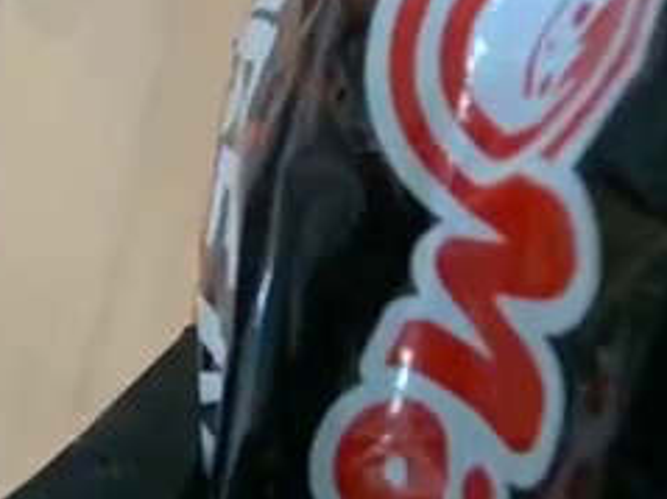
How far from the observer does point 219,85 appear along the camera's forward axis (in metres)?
0.20

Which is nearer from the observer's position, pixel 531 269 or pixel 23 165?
pixel 531 269

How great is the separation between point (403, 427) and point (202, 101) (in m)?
0.15

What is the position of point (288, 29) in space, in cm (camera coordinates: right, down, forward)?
(-0.4, -1.7, 7.1)

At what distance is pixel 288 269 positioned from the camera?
64mm

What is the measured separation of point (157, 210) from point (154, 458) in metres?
0.13

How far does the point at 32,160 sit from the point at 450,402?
0.531ft

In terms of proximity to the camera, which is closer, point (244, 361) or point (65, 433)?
point (244, 361)

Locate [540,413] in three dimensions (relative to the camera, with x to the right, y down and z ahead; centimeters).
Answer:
(1.2, 1.0, 5.8)

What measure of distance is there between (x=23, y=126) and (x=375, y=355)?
0.535ft

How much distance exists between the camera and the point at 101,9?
210 mm

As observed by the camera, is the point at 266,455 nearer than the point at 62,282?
Yes

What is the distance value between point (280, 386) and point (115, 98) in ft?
0.50

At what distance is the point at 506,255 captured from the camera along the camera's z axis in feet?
0.19

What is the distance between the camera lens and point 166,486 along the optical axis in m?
0.07

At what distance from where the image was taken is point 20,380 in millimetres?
183

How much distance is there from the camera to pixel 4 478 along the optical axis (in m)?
0.18

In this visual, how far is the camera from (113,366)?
183 mm

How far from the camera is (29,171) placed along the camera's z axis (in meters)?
0.20

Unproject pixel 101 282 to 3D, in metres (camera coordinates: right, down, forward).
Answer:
(-0.049, 0.007, 0.189)
